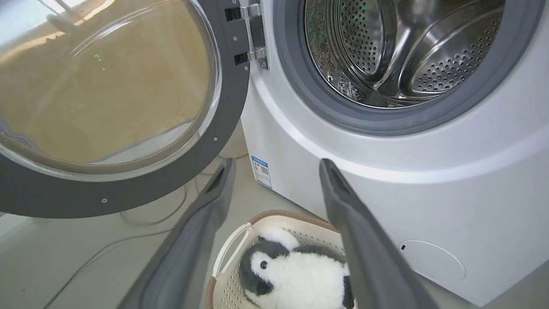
Is the distance from the camera to the door at column 227, row 107 smaller than the distance from the camera to the steel drum at column 385, row 52?

Yes

Is the distance from the camera to pixel column 257, row 109 smaller than the distance from the camera to pixel column 313, row 289?

No

Is the distance from the camera to pixel column 494, row 136 smaller than the distance from the camera to pixel column 346, row 212?

No

Is the distance from the camera to pixel column 490, row 269 smaller than the distance from the camera to pixel column 153, row 222?

Yes

Camera distance of pixel column 435, row 128?

It's about 29.2 centimeters away.

What distance separates the steel drum at column 385, row 52 from the door at column 227, row 107?

Somewhere around 49.4 centimeters.

